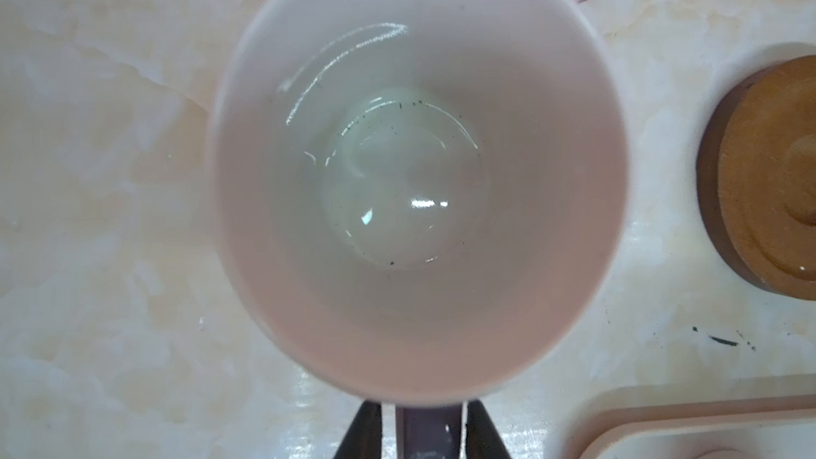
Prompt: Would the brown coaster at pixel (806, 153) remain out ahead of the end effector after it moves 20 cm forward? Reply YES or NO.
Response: NO.

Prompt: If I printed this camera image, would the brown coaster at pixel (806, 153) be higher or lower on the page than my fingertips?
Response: Higher.

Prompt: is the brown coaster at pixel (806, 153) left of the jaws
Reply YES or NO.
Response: NO.

